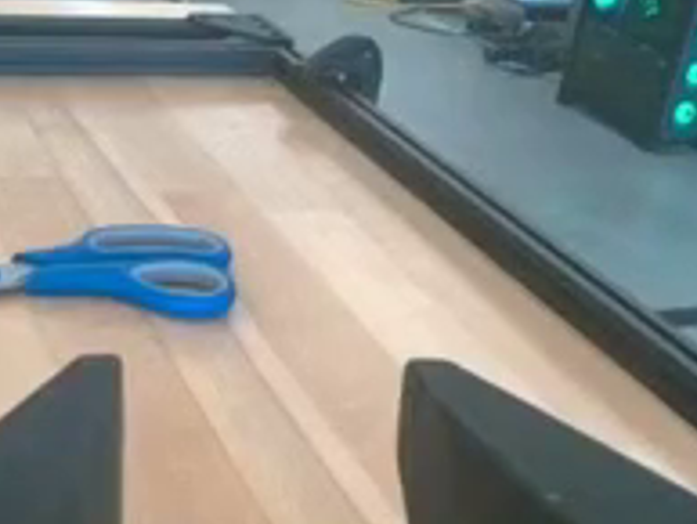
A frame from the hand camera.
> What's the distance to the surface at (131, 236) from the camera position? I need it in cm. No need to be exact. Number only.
53
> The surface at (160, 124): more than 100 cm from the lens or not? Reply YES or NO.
NO
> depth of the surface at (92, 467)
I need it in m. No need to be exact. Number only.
0.08
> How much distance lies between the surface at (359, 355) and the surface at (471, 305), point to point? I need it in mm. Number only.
83
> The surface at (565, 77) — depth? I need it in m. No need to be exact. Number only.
3.76
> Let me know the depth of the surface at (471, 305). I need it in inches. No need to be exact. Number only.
22
